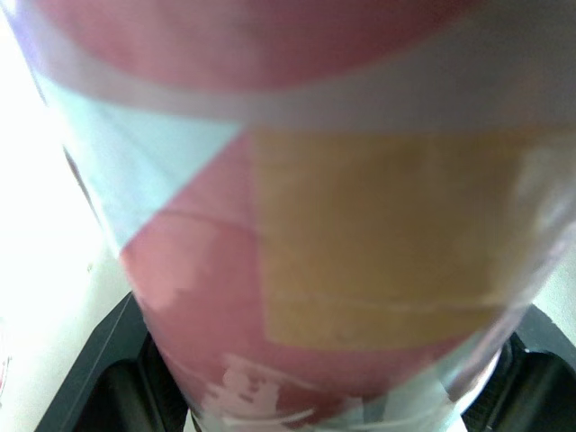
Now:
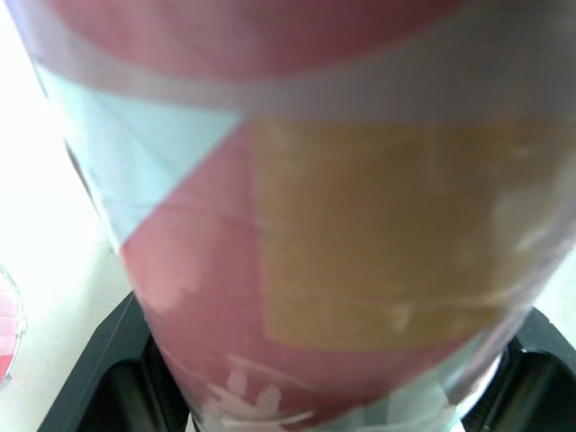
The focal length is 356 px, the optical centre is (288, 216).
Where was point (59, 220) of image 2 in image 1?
[57, 240]
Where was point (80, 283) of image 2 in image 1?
[83, 301]
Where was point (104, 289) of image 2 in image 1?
[108, 305]
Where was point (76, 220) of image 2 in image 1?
[74, 239]
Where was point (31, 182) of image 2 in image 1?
[26, 206]
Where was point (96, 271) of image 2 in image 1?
[98, 288]
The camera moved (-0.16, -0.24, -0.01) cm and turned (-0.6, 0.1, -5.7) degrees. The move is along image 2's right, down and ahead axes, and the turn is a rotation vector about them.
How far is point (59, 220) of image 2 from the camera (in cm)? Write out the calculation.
In image 1: (57, 240)
Lens distortion: small
With the camera's turn undone = (57, 240) rotated by (0.6, -0.1, 5.7) degrees = (55, 213)
Disparity in y = 213 - 220 = -7 px, too small to triangulate
Estimated depth: about 14.9 cm
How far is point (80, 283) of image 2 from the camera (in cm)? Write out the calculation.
In image 1: (83, 301)
Lens distortion: small
With the camera's turn undone = (83, 301) rotated by (0.6, -0.1, 5.7) degrees = (75, 276)
Disparity in y = 276 - 283 = -7 px, too small to triangulate
Estimated depth: about 13.9 cm
